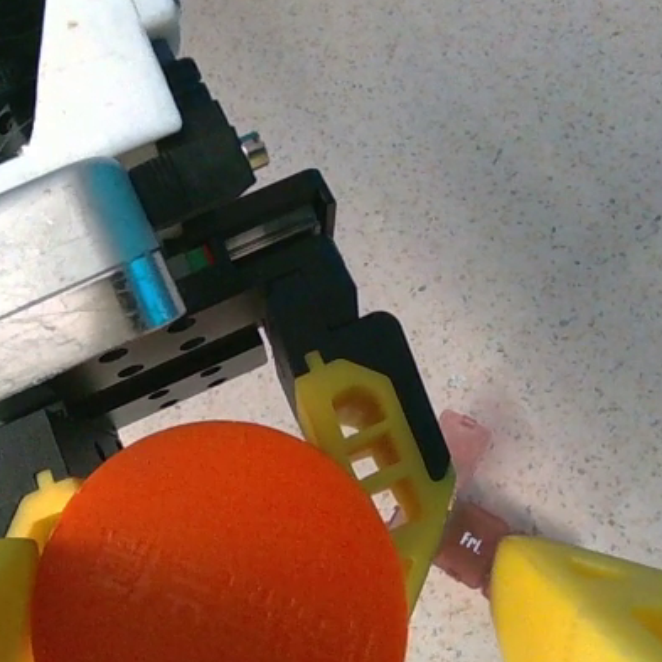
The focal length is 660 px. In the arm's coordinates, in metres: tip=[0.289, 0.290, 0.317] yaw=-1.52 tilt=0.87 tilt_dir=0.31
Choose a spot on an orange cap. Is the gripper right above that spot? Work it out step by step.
Orange cap: pixel (223, 590)
Going straight down, the gripper lands at: (266, 570)
Offset right in the picture ≈ -0.003 m
Offset up in the picture ≈ -0.003 m
Picture right, in the arm's axes = (cos(yaw), sin(yaw)) = (cos(-1.52), sin(-1.52)) = (0.051, -0.999)
Picture up, in the arm's axes = (-sin(yaw), cos(yaw)) = (0.999, 0.051)
Move = offset right × picture right + offset up × picture up = -0.003 × (0.051, -0.999) + (-0.003) × (0.999, 0.051) = (-0.003, 0.003) m
New position = tip + move = (0.289, 0.290) + (-0.003, 0.003) = (0.286, 0.293) m
Length of the move = √((-0.003)² + 0.003²) = 0.004 m
Lined up (within 0.02 m)? 0.004 < 0.02, so yes
